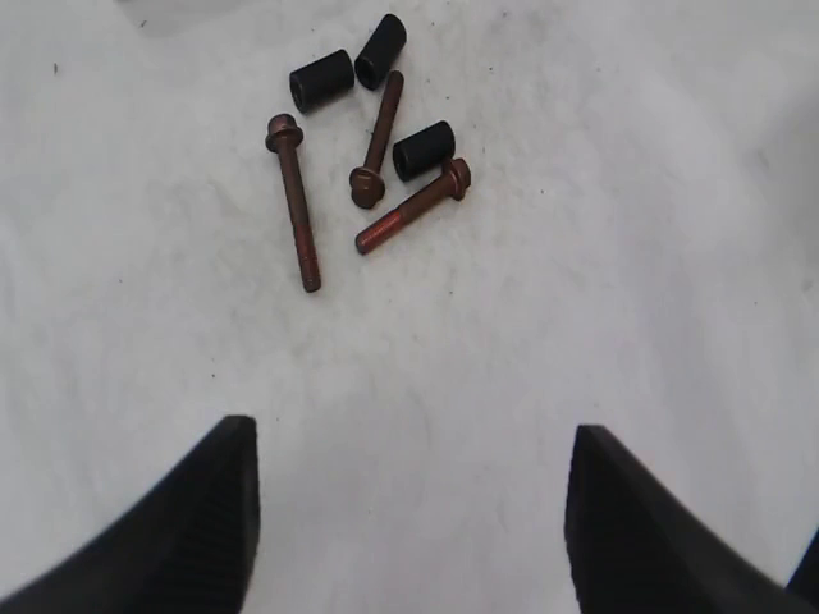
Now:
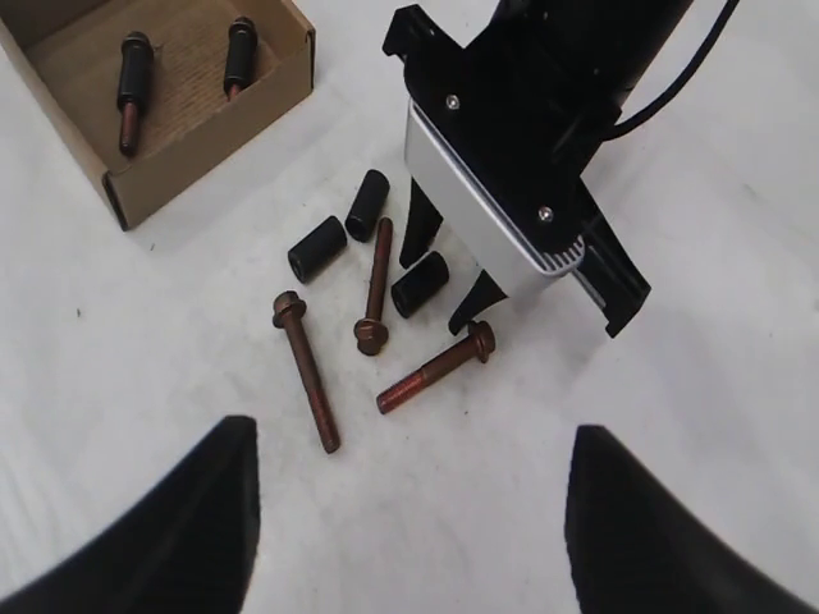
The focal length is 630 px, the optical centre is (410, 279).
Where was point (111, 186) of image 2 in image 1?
out of view
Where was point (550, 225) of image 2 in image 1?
moved
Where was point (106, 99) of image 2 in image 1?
out of view
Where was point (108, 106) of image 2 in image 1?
out of view
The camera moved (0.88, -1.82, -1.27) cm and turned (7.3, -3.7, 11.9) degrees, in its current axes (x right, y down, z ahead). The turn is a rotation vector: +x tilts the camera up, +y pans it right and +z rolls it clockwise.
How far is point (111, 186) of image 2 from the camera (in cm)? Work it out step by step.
Match in image 1: out of view, so can't triangulate
Depth by eye: about 30.8 cm
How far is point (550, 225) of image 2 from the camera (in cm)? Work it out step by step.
Match in image 1: it moved, so can't triangulate
Depth by eye: about 20.3 cm
